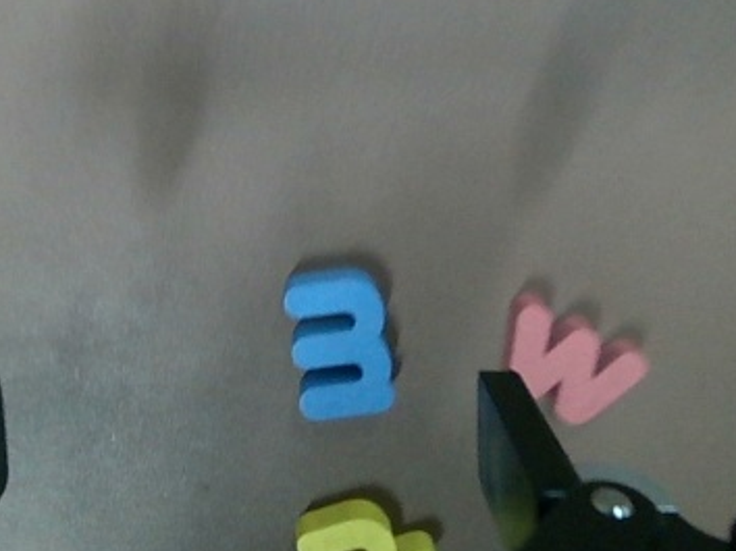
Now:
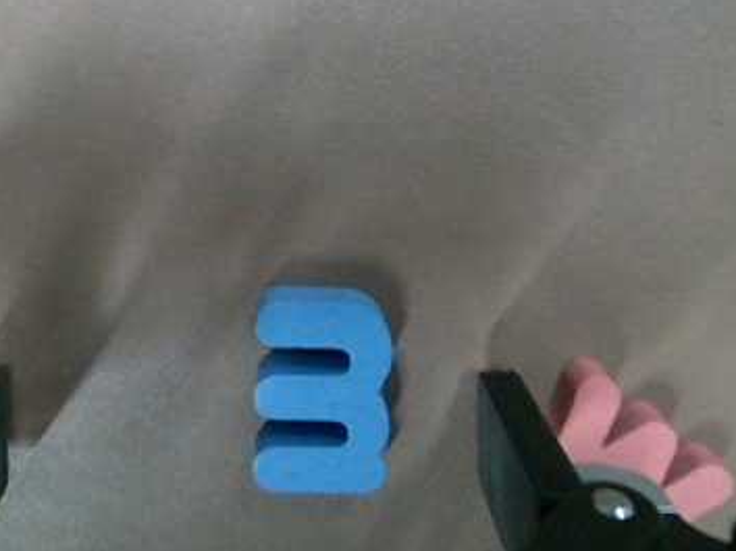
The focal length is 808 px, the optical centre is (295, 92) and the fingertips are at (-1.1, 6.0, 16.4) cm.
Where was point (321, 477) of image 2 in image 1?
[349, 404]
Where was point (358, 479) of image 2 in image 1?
[376, 402]
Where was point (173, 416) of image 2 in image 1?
[237, 378]
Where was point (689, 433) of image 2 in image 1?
[611, 335]
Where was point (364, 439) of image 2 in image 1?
[375, 374]
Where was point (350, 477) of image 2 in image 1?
[369, 402]
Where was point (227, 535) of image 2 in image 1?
[292, 456]
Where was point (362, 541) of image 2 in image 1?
[388, 448]
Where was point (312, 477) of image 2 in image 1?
[343, 405]
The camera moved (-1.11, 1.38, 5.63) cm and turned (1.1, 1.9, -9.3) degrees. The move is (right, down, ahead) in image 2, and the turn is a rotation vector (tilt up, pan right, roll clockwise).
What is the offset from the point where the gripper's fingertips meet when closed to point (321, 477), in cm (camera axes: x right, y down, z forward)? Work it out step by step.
In image 1: (349, 404)
Lens distortion: small
Without the rotation = (349, 404) rotated by (-1.1, -1.9, 9.3) degrees = (270, 424)
Shift in y = 424 - 477 = -53 px
Pixels from centre = 424 - 92 = 332 px
Depth = (focal length * move down - pixels from centre * move ahead) / shift = (808 * 1.38 - 332 * 5.63) / (-53) = (1115.04 - 1869.16) / (-53) = -754.12 / (-53) = 14.2 cm
Right of the camera = (x - centre x) * depth / focal length = (321 - 295) * 14.2 / 808 = 0.5 cm
Down from the camera = (y - centre y) * depth / focal length = (477 - 92) * 14.2 / 808 = 6.8 cm
Offset = (right, down, depth) - fingertips = (0.5, 6.8, 14.2) - (-1.1, 6.0, 16.4) = (1.6, 0.8, -2.2) cm
Between the fingers? yes
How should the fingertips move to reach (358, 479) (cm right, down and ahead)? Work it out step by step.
In image 1: (376, 402)
Lens distortion: small
Without the rotation = (376, 402) rotated by (-1.1, -1.9, 9.3) degrees = (297, 426)
Shift in x = 297 - 358 = -61 px
Pixels from centre = 297 - 295 = 2 px
Depth = (focal length * move right - pixels from centre * move ahead) / shift = (808 * (-1.11) - 2 * 5.63) / (-61) = (-896.88 - 11.26) / (-61) = -908.14 / (-61) = 14.9 cm
Right of the camera = (x - centre x) * depth / focal length = (358 - 295) * 14.9 / 808 = 1.2 cm
Down from the camera = (y - centre y) * depth / focal length = (479 - 92) * 14.9 / 808 = 7.1 cm
Offset = (right, down, depth) - fingertips = (1.2, 7.1, 14.9) - (-1.1, 6.0, 16.4) = (2.3, 1.1, -1.5) cm
Between the fingers? maybe
